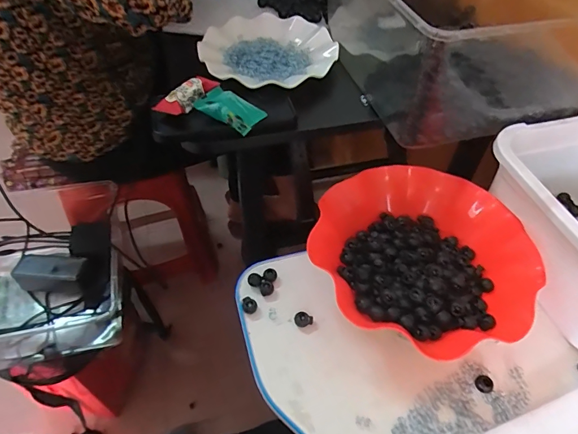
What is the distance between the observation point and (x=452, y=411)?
37.6cm

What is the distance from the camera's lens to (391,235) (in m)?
0.484

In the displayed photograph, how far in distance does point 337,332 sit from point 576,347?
0.243m

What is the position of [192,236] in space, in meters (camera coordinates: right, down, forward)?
(-0.263, 0.052, 1.114)

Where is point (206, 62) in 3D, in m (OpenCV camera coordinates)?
(-0.106, -0.198, 0.524)

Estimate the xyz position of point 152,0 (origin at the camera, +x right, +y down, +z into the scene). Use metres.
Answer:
(-0.159, -0.252, 0.475)

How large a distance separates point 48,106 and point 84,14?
229mm

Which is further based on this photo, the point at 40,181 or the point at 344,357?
the point at 40,181

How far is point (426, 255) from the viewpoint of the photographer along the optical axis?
17.79 inches

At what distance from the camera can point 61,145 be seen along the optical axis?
720mm

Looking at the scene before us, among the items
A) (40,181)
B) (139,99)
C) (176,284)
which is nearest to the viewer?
(139,99)

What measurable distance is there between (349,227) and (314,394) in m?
0.189

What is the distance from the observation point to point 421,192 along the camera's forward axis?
0.503 metres

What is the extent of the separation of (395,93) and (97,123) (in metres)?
0.516

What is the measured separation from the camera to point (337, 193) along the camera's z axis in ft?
1.541

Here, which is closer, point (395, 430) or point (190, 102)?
point (395, 430)

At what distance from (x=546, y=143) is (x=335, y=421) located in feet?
1.291

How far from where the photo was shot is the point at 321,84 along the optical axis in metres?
0.518

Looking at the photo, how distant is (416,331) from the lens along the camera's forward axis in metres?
0.384

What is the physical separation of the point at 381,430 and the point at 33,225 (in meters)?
0.752

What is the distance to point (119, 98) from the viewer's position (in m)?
0.725

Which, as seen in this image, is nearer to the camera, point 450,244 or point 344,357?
point 344,357

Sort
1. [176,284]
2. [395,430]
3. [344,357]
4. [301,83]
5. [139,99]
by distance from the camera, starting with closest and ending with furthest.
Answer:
1. [395,430]
2. [344,357]
3. [301,83]
4. [139,99]
5. [176,284]
